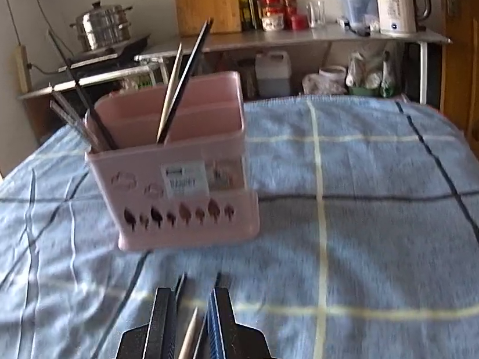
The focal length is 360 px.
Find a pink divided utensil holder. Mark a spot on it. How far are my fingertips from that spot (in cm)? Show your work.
Where the fingertips would meet: at (191, 308), depth ≈ 12.9 cm
Pink divided utensil holder: at (179, 193), depth ≈ 32.5 cm
Forward = object depth - fingertip depth = 32.5 - 12.9 = 19.6 cm
Right of the fingertips ≈ -0.9 cm
Down from the fingertips ≈ -5.1 cm
Distance = sqrt(forward^2 + right^2 + down^2) = sqrt(19.6^2 + (-0.9)^2 + (-5.1)^2) = 20.3 cm
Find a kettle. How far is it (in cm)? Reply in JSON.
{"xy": [399, 10], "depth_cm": 92.0}
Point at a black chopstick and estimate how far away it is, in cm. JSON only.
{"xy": [163, 133], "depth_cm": 29.3}
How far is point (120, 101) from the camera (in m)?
0.368
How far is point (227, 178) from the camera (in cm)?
30.9
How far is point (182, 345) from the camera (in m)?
0.257
